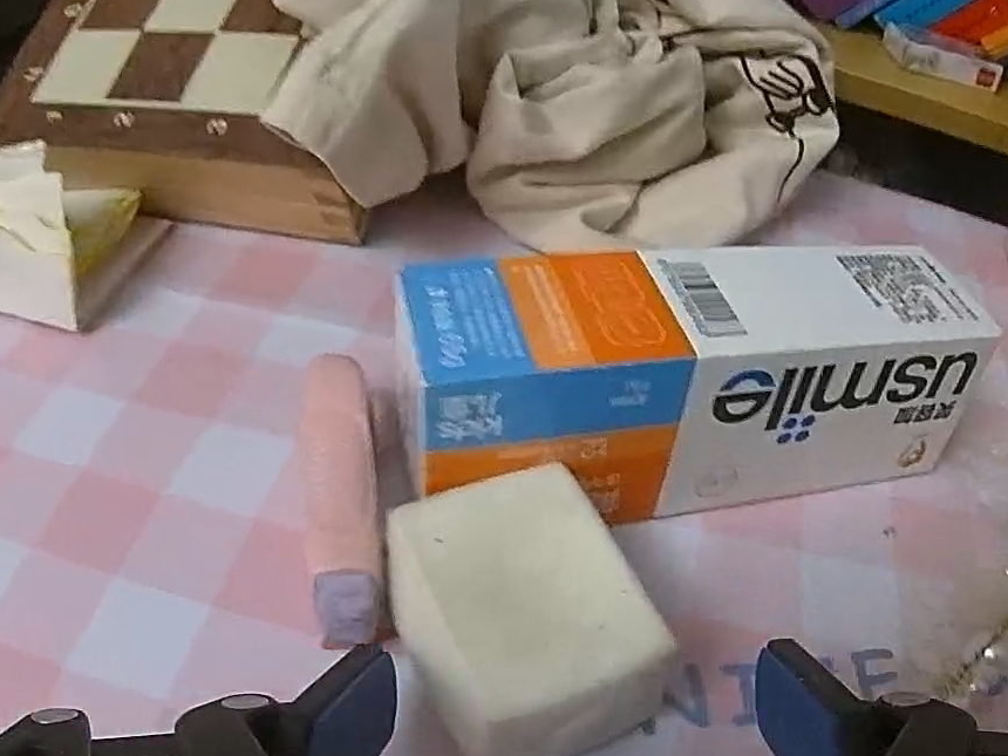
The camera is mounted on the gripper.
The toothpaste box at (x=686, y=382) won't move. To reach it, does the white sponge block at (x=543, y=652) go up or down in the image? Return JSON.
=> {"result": "up"}
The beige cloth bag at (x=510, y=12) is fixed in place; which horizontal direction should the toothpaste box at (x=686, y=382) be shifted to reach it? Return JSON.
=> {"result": "left"}
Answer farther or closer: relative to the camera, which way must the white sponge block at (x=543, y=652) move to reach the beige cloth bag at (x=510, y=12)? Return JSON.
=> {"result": "farther"}
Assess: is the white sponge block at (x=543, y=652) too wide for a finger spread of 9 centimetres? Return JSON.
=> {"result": false}
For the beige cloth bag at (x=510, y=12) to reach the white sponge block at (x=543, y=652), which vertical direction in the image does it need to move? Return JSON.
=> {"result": "down"}
